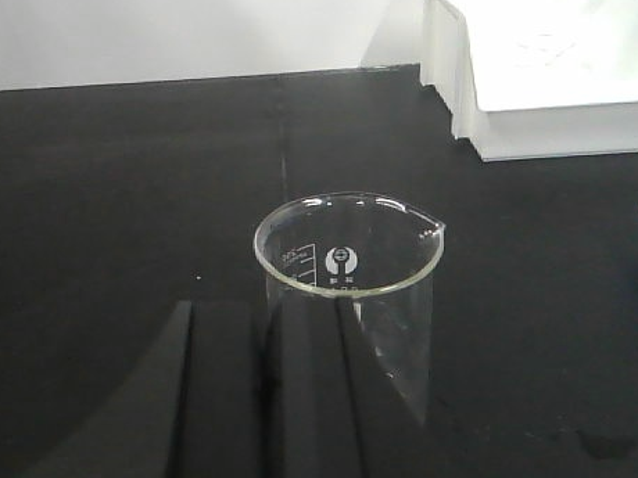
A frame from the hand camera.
The distance between the camera and point (228, 222) comes out to 492 mm.
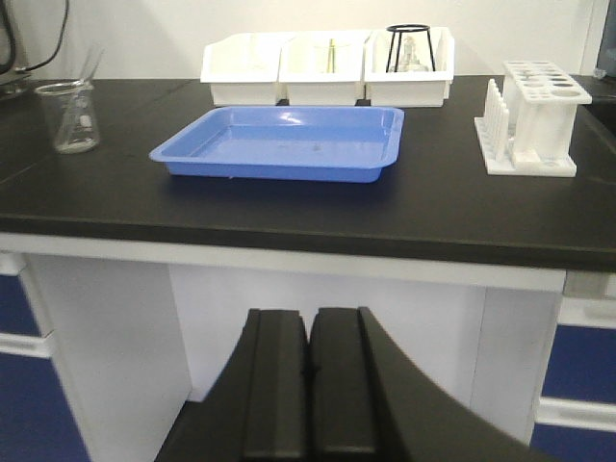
The distance between the camera and point (1, 308) comes out to 682 mm.
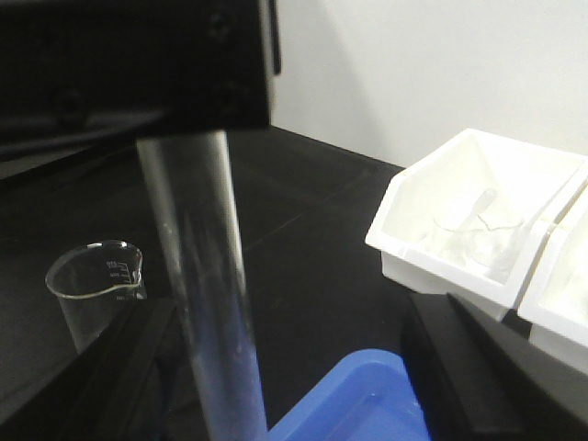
The distance between the camera and point (471, 264) comes out to 540 mm.
